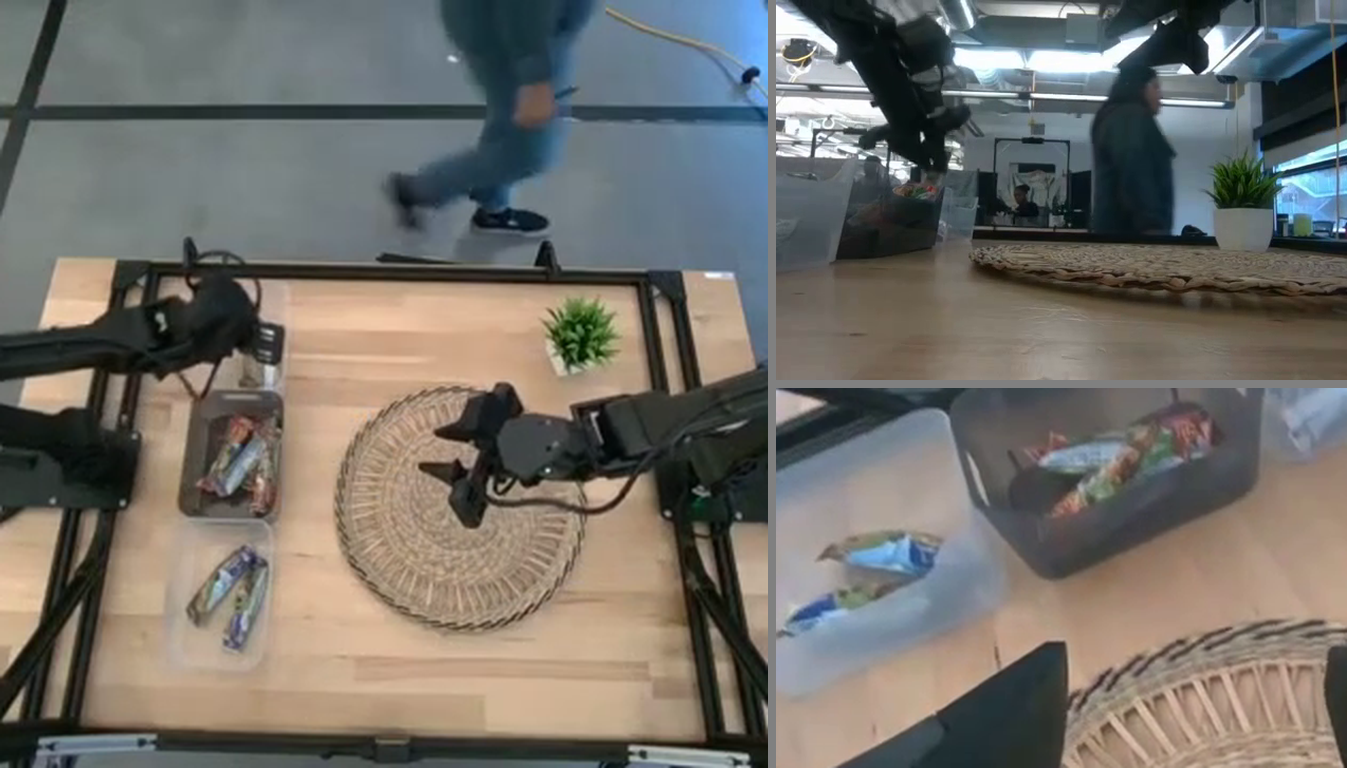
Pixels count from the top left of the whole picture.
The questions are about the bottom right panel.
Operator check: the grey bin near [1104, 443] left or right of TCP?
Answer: left
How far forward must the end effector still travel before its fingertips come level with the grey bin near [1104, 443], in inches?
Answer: 11.2 inches
